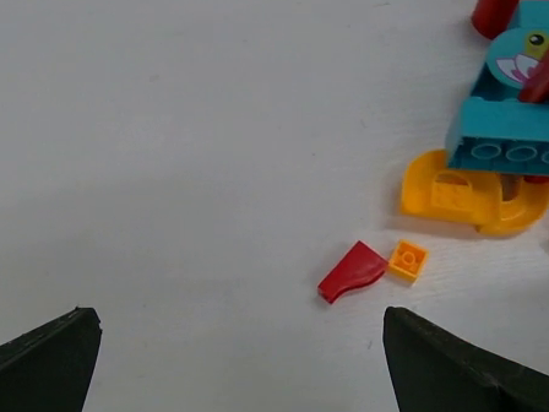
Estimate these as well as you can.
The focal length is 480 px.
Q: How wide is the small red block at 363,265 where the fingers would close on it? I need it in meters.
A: It's about 0.017 meters across.
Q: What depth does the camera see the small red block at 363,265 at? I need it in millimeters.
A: Estimated at 236 millimeters.
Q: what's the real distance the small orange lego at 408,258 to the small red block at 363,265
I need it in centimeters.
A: approx 2.5 centimeters
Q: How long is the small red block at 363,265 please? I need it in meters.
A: It's 0.033 meters long.
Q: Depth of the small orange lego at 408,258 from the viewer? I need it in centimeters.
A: Looks like 24.1 centimeters.
